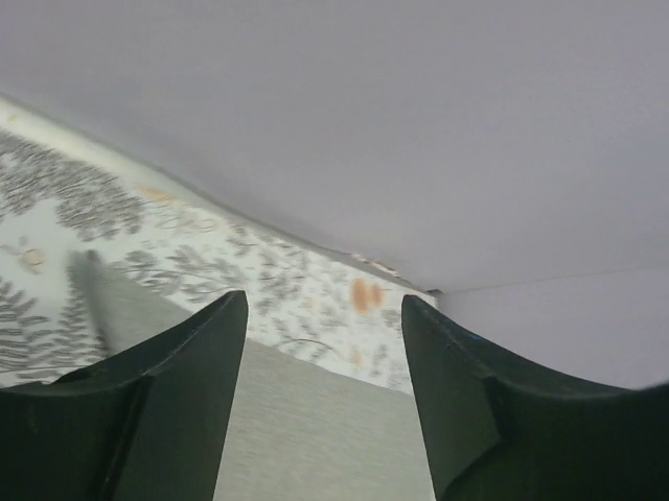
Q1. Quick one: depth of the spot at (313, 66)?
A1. 18.7 centimeters.

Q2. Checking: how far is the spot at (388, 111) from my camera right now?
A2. 21.9 centimeters.

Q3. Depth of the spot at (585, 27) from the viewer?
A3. 16.7 centimeters.

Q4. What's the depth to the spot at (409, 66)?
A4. 18.8 centimeters.

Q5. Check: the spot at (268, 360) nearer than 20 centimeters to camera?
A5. No.

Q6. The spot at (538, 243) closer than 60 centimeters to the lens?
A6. Yes.

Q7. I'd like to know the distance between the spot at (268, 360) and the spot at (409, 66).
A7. 22.3 centimeters.

